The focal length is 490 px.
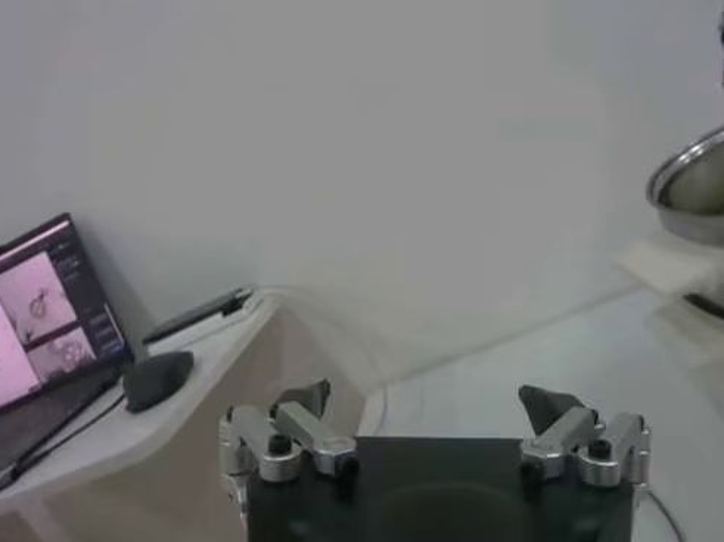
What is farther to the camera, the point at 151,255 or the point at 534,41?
the point at 151,255

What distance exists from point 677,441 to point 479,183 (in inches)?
15.18

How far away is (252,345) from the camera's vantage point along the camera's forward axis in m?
0.801

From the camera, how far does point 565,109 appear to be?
1.969 ft

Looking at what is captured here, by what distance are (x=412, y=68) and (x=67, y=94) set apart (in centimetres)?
49.6

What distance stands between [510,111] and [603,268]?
25.5 centimetres

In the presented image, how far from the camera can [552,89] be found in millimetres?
596

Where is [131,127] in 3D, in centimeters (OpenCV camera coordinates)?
(-32.7, -20.6, 72.5)

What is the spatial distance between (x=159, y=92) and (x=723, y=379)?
28.98 inches

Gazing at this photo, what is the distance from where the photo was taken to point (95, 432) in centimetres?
54.4

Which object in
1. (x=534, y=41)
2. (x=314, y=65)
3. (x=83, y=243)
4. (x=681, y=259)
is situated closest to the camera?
(x=681, y=259)

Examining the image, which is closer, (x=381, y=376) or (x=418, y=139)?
(x=418, y=139)

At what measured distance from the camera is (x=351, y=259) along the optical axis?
721 mm

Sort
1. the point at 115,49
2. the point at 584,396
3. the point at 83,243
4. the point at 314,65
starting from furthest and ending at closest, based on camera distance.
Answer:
1. the point at 83,243
2. the point at 115,49
3. the point at 314,65
4. the point at 584,396

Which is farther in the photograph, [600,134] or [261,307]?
[261,307]

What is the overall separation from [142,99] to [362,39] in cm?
32.4

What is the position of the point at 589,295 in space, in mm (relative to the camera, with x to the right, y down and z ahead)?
(326, 35, 668)

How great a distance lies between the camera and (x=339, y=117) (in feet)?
2.169

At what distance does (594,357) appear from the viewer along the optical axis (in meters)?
0.565

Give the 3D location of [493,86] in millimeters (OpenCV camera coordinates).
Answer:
(169, -238, 610)

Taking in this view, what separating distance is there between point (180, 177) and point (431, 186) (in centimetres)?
36.6

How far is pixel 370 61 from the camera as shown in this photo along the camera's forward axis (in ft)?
2.070

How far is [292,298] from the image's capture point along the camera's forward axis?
0.760m
